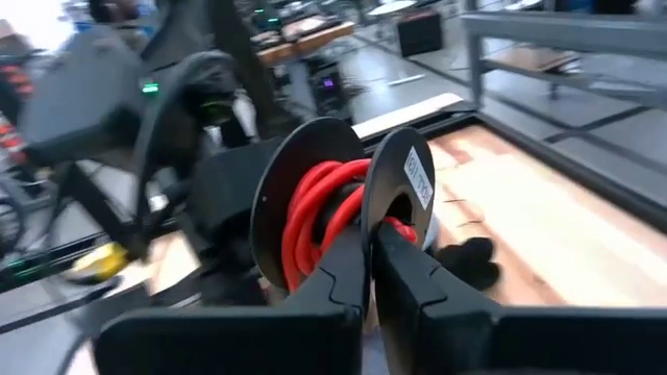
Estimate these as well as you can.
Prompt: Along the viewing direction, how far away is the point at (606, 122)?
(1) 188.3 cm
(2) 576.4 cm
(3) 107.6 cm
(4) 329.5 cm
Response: (1)

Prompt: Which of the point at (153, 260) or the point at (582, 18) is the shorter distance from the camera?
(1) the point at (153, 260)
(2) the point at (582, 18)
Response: (1)

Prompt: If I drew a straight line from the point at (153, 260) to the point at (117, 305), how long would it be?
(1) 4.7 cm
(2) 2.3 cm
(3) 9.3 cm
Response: (3)

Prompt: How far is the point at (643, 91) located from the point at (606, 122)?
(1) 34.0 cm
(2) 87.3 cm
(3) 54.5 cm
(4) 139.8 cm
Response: (2)

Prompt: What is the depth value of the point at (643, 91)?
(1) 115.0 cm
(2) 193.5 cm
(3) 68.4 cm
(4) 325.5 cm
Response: (1)

